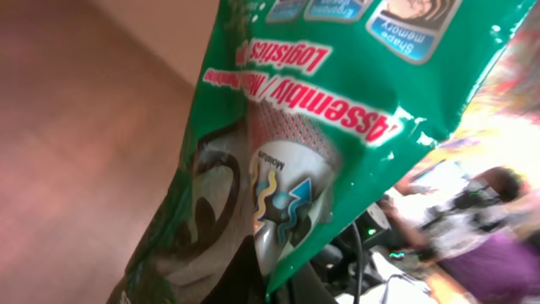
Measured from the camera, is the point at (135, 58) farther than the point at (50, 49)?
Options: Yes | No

Yes

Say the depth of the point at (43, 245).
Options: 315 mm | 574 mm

315 mm

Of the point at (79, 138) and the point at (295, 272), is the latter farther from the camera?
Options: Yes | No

No

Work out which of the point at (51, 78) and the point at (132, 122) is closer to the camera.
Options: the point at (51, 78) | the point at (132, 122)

the point at (51, 78)

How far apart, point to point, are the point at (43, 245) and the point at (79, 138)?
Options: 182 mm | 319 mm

182 mm

